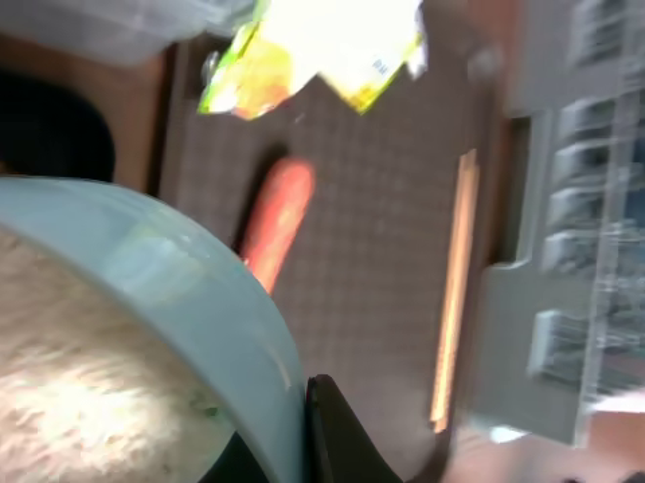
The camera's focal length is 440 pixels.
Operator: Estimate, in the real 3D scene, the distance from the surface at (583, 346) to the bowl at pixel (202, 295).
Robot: roughly 15.4 in
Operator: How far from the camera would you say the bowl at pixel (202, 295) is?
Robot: roughly 3.0 in
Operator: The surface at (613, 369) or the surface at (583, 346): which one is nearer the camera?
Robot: the surface at (583, 346)
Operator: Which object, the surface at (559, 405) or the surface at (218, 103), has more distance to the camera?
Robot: the surface at (559, 405)
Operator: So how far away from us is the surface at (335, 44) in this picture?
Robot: roughly 9.8 in
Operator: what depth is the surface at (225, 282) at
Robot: roughly 3.5 in
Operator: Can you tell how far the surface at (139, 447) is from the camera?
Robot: roughly 4.7 in
